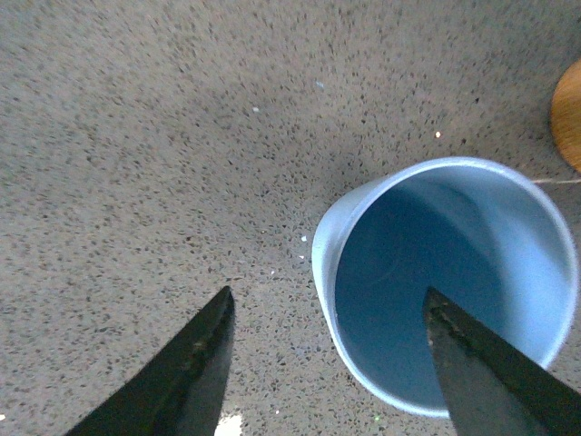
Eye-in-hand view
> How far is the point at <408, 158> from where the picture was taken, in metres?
~0.207 m.
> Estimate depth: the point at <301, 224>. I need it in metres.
~0.204 m.
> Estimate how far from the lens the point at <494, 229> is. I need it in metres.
~0.126 m.
